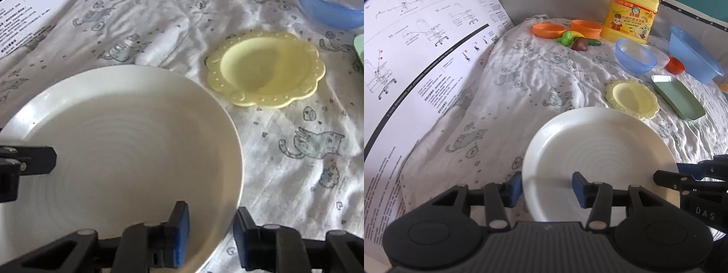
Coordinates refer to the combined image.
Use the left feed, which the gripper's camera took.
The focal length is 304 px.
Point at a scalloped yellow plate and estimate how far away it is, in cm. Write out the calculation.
Position in the image: (266, 67)
Opposite edges: (205, 66), (325, 72)
Size in the image = sqrt((325 - 205)^2 + (72 - 66)^2) = 120 px
Actual size ≈ 10.1 cm
Distance = focal length * actual size / size in the image = 304 * 10.1 / 120 = 25.6 cm
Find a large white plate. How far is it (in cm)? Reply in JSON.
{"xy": [118, 135], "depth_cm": 19.5}
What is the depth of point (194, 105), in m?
0.19
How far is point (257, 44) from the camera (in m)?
0.27
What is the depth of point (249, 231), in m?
0.10
